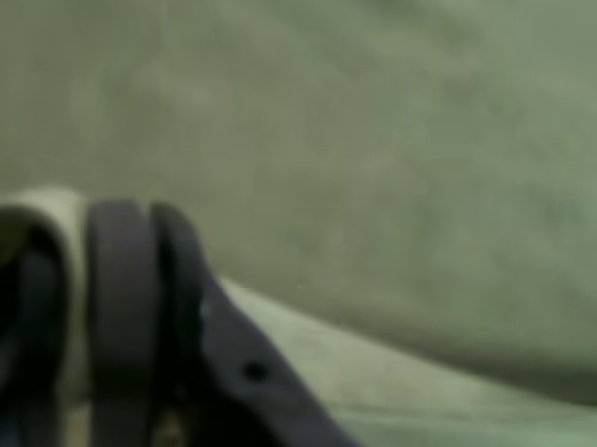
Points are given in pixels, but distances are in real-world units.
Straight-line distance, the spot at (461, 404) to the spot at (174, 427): 169 millimeters.
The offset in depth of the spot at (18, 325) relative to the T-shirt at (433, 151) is -199 millimeters.
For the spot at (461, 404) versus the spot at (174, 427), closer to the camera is the spot at (174, 427).
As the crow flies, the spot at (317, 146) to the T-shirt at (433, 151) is 44 millimeters.
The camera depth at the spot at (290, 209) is 252 millimeters.
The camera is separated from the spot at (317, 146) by 266 millimeters.
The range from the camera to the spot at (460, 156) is 290 millimeters.
